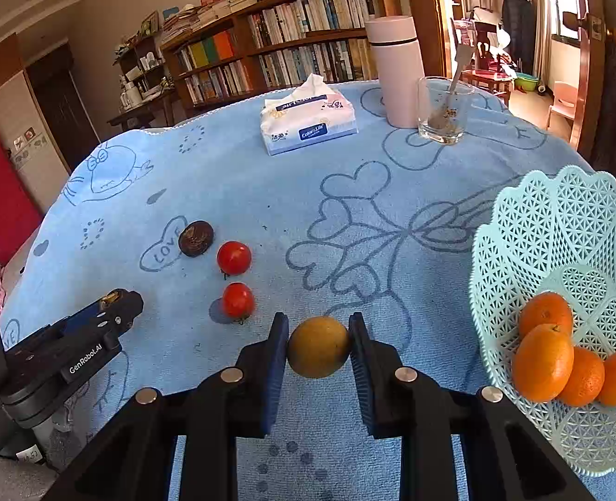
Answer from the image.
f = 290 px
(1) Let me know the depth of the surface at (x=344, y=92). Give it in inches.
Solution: 17.3 in.
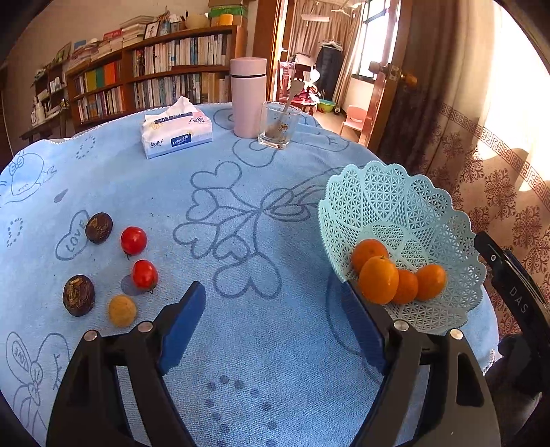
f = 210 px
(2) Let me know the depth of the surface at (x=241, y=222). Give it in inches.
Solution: 9.0 in.
